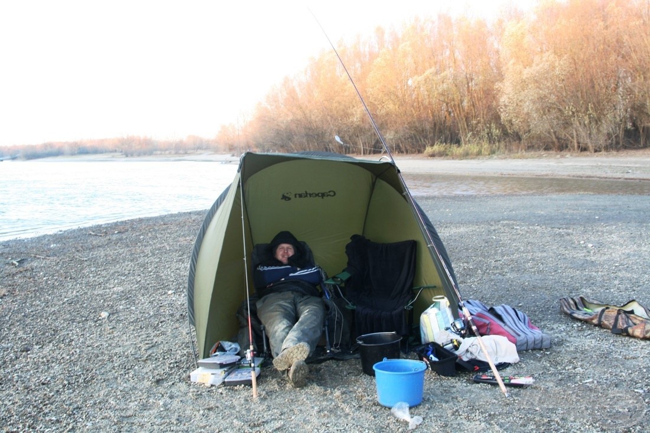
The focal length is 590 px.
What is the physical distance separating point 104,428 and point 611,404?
2.82m

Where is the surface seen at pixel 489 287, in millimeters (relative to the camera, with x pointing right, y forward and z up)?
(1738, 6273, -749)

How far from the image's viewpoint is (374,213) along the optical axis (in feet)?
18.9

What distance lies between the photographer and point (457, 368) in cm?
395

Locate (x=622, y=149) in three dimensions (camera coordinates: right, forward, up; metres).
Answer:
(12.05, 24.06, 2.71)

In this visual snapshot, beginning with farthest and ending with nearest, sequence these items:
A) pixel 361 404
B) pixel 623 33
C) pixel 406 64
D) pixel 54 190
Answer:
1. pixel 406 64
2. pixel 54 190
3. pixel 623 33
4. pixel 361 404

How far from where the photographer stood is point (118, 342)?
491 cm

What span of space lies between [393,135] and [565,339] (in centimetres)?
3101

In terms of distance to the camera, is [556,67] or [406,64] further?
[406,64]

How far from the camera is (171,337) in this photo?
5020mm

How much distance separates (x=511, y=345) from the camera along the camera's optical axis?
4.08 metres

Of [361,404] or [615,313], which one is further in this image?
[615,313]

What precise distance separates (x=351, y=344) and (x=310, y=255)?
1.05 metres

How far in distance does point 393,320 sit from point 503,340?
870mm

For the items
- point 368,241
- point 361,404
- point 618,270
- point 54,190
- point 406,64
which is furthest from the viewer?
point 406,64

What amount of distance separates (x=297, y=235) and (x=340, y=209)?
0.49m

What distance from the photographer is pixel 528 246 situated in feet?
27.3

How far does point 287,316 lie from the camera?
4.48 m

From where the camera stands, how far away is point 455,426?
3113mm

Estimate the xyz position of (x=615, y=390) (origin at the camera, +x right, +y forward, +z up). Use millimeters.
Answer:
(1704, 3484, -1023)

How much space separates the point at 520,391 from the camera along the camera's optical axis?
354cm

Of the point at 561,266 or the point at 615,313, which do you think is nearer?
the point at 615,313

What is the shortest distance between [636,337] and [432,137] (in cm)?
3056
